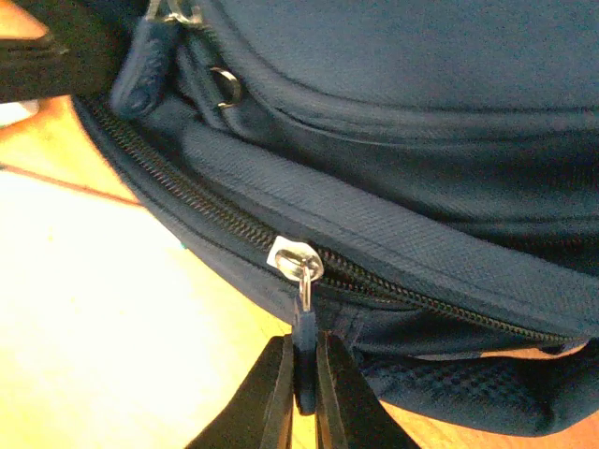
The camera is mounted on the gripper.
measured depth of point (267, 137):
106 millimeters.
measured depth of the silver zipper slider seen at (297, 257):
101 millimeters.
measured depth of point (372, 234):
93 millimeters.
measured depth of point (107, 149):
98 millimeters.
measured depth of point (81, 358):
168 millimeters.
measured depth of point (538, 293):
88 millimeters.
